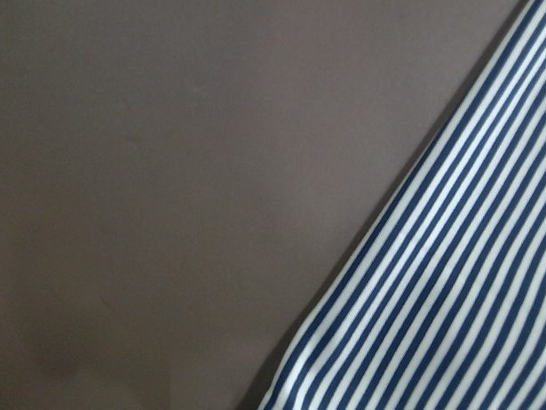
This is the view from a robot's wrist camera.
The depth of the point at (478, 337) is 0.163 meters.
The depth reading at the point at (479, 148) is 0.169 meters.
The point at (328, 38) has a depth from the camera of 0.174 meters.
